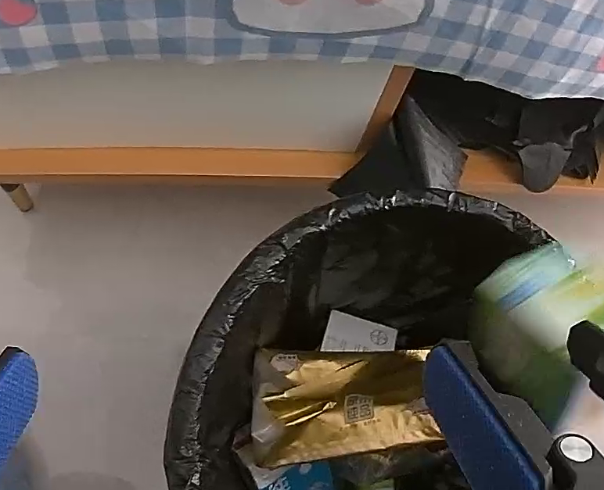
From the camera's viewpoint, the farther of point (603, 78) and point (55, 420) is point (55, 420).
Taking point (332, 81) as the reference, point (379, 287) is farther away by 52 mm.
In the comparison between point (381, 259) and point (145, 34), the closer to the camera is point (145, 34).
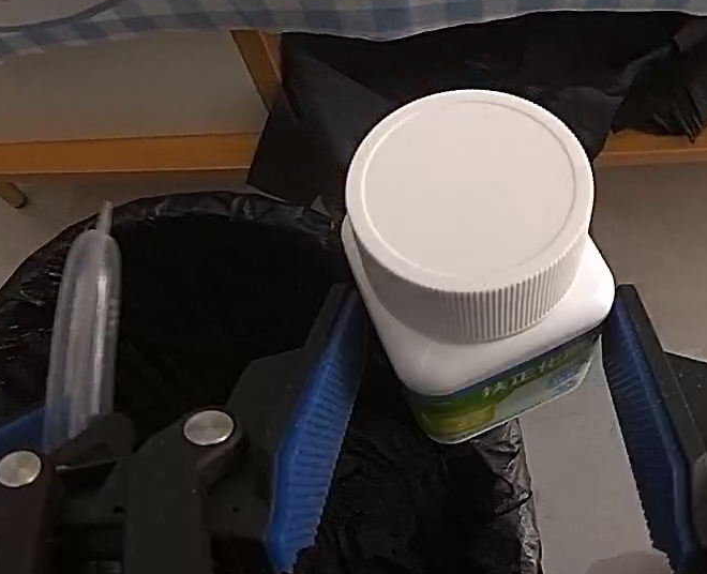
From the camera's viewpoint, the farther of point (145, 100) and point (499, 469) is point (145, 100).
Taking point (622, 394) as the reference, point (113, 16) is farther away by 170 mm.
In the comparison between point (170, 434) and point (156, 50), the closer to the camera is point (170, 434).
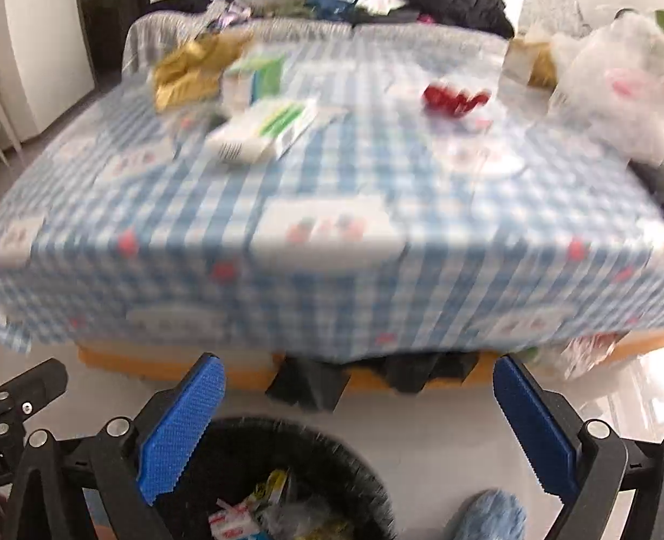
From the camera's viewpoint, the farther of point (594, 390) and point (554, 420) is point (594, 390).
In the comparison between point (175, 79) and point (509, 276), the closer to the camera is point (509, 276).
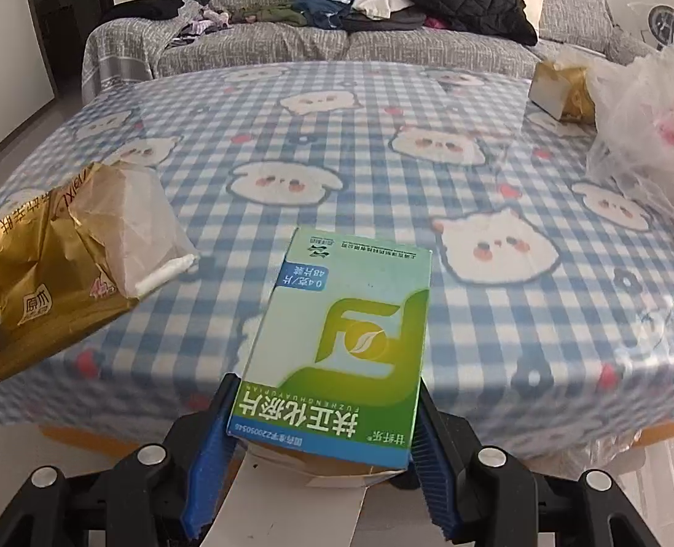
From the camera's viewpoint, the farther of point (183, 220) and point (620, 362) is point (183, 220).
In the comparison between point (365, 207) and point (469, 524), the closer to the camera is point (469, 524).
